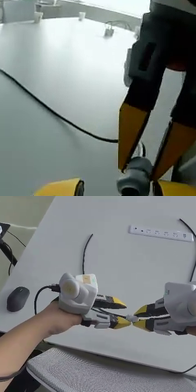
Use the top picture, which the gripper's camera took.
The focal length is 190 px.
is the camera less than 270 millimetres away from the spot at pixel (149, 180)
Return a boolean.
true
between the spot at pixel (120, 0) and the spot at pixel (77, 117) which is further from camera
spot at pixel (120, 0)
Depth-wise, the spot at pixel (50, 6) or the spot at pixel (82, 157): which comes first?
spot at pixel (82, 157)
